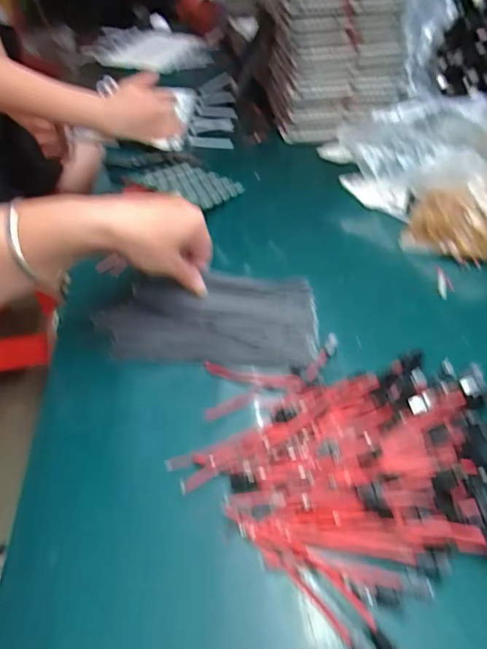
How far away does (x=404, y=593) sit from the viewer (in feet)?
0.875

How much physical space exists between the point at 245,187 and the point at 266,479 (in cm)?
45.8

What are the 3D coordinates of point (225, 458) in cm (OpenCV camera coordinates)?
(-1.3, 9.7, 32.6)

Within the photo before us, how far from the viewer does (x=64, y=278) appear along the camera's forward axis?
58.7 cm

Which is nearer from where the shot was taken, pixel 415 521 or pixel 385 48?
pixel 415 521

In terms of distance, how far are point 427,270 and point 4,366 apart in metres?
1.077

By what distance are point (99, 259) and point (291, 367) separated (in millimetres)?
220

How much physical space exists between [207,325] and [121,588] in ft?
0.727

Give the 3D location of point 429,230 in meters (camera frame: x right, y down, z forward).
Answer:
(0.224, -0.114, 0.545)

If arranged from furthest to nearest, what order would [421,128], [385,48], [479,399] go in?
[385,48]
[421,128]
[479,399]

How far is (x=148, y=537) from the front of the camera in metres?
0.282

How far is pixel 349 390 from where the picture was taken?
356 mm

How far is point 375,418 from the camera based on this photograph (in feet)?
1.082

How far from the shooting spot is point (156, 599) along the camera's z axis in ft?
0.848

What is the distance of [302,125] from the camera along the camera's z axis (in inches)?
30.50

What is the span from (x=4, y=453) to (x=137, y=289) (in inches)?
40.77

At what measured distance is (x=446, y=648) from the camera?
25.1 centimetres

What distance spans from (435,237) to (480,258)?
5.6cm

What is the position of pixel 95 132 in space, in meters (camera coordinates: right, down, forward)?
(-0.234, -0.305, 0.717)

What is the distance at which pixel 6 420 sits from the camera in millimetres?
1215

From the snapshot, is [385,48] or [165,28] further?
[165,28]

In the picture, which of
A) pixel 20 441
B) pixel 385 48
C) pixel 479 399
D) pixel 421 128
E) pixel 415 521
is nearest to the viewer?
pixel 415 521

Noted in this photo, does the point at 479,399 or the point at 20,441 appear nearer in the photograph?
the point at 479,399
